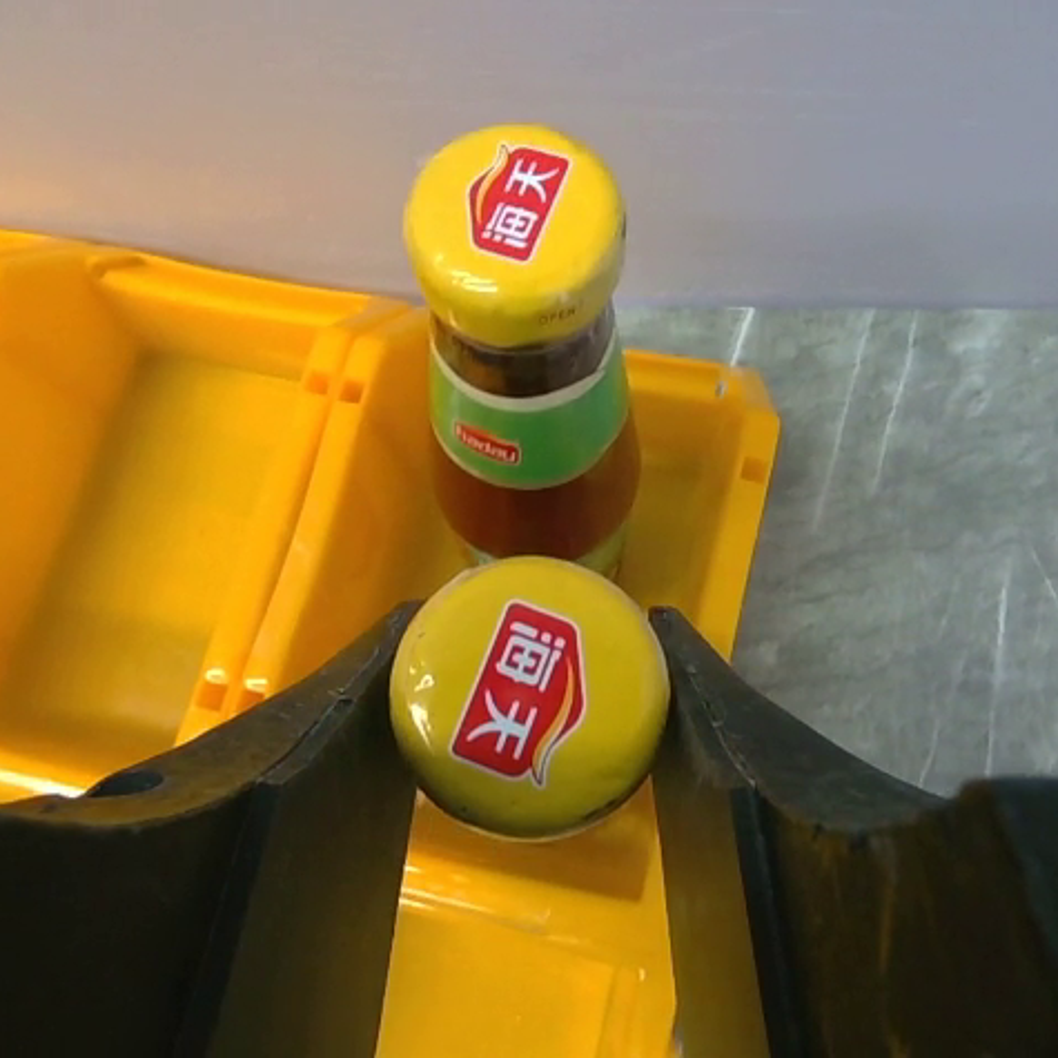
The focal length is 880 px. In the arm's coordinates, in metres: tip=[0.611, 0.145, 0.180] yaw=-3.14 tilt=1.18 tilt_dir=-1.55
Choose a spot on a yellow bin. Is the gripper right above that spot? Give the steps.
Yellow bin: pixel (63, 502)
Where the gripper would land: (536, 627)
Offset right in the image: about -0.180 m
Offset up in the image: about 0.069 m
Image right, in the arm's axes = (cos(yaw), sin(yaw)) = (cos(-3.14), sin(-3.14)) = (-1.000, -0.002)
Image up, in the arm's axes = (-sin(yaw), cos(yaw)) = (0.002, -1.000)
Move = offset right * image right + offset up * image up = -0.180 * (-1.000, -0.002) + 0.069 * (0.002, -1.000) = (0.180, -0.069) m
New position = tip + move = (0.611, 0.145) + (0.180, -0.069) = (0.791, 0.076) m
Distance to move = sqrt(0.180^2 + (-0.069)^2) = 0.193 m
Lined up (within 0.02 m)? 0.193 >= 0.02, so no
